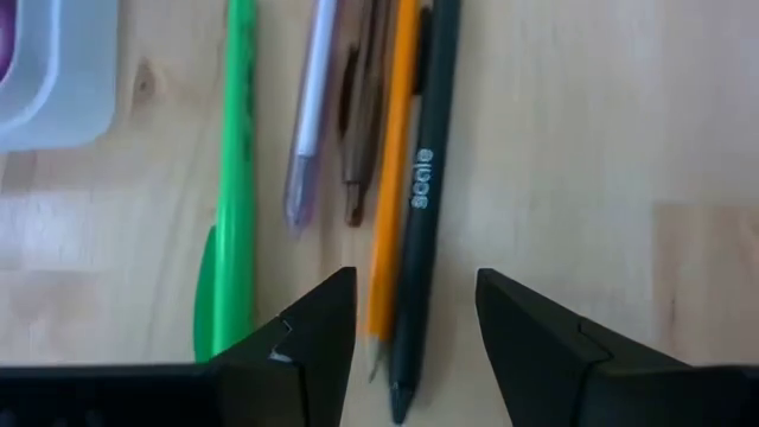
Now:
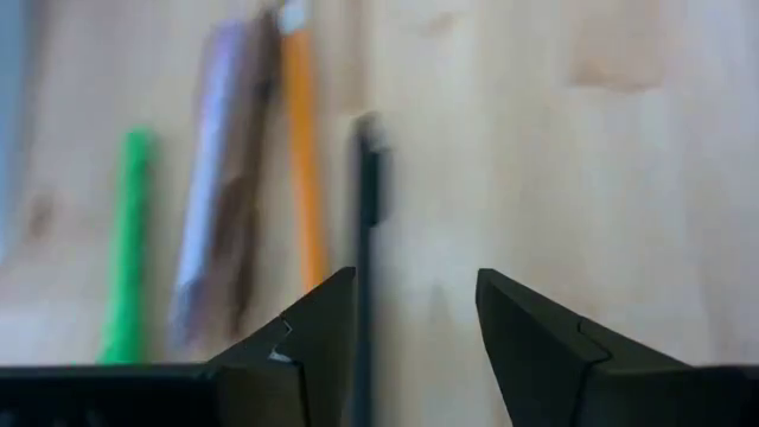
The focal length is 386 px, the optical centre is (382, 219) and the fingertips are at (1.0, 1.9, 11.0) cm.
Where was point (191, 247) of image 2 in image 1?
[307, 116]
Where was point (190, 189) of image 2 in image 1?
[309, 52]
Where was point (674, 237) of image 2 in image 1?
out of view
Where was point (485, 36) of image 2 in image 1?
out of view
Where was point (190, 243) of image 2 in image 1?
[305, 112]
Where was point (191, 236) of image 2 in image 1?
[309, 103]
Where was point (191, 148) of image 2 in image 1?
[309, 2]
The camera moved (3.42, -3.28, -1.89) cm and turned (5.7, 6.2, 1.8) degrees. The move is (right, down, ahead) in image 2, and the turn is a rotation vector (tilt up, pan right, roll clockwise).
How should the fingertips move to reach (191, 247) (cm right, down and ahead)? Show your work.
Same point in image 1: (307, 116)
Lens distortion: small
With the camera's turn undone = (307, 116) rotated by (-5.7, -6.2, -1.8) degrees = (262, 157)
Parallax in y = 157 − 247 = -90 px
Pixels from centre = 157 − 219 = -62 px
Depth = (focal length × move down − pixels from centre × move ahead) / parallax = (386 × (-3.28) − (-62) × (-1.89)) / (-90) = (-1266.08 − 117.18) / (-90) = -1383.26 / (-90) = 15.4 cm
Right of the camera = (x − centre x) × depth / focal length = (191 − 382) × 15.4 / 386 = -7.6 cm
Down from the camera = (y − centre y) × depth / focal length = (247 − 219) × 15.4 / 386 = 1.1 cm
From the fingertips = (right, down, depth) − fingertips = (-7.6, 1.1, 15.4) − (1.0, 1.9, 11.0) = (-8.6, -0.8, 4.4) cm
Between the fingers? no
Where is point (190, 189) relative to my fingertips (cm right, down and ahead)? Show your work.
Same point in image 1: (309, 52)
Lens distortion: small
With the camera's turn undone = (309, 52) rotated by (-5.7, -6.2, -1.8) degrees = (264, 95)
Parallax in y = 95 − 189 = -94 px
Pixels from centre = 95 − 219 = -124 px
Depth = (focal length × move down − pixels from centre × move ahead) / parallax = (386 × (-3.28) − (-124) × (-1.89)) / (-94) = (-1266.08 − 234.36) / (-94) = -1500.44 / (-94) = 16.0 cm
Right of the camera ≈ -8.1 cm
Down from the camera ≈ -1.3 cm
From the fingertips = (right, down, depth) − fingertips = (-8.1, -1.3, 16.0) − (1.0, 1.9, 11.0) = (-9.1, -3.2, 5.0) cm
Between the fingers? no
